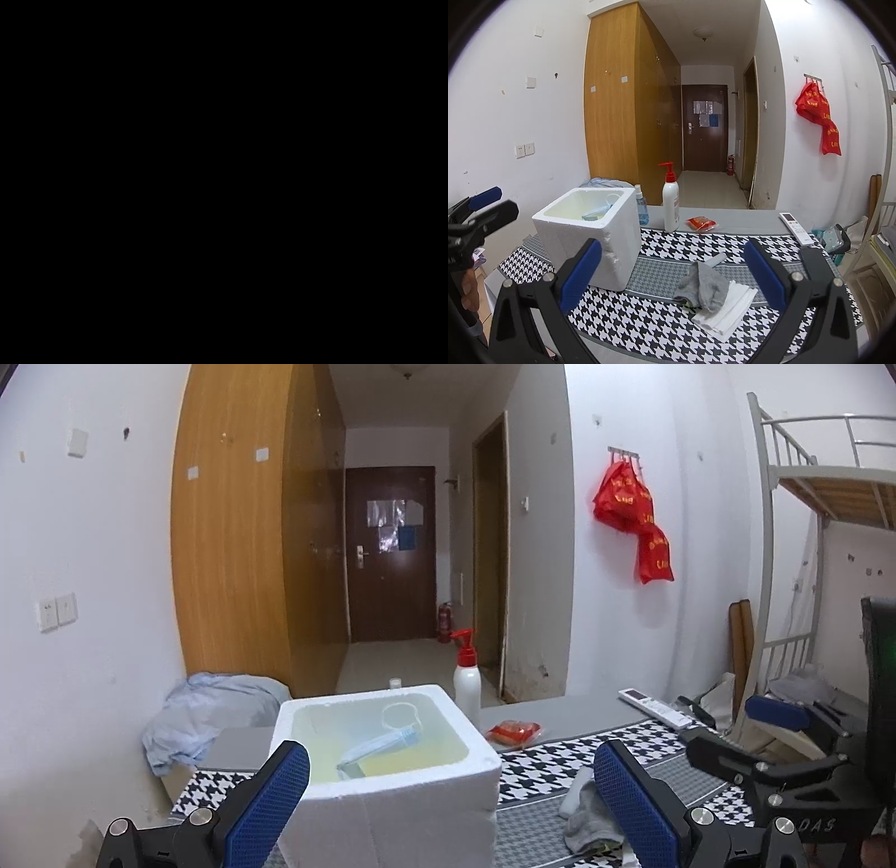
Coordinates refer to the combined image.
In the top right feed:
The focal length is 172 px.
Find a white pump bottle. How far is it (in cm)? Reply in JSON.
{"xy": [671, 207], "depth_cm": 46.6}
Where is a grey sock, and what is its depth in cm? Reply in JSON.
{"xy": [704, 285], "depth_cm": 25.4}
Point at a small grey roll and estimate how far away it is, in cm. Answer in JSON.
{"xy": [715, 260], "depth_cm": 36.2}
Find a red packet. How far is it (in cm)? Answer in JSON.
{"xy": [701, 223], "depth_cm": 49.5}
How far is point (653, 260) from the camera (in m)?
0.386
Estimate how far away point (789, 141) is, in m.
1.086
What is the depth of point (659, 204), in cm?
230.3
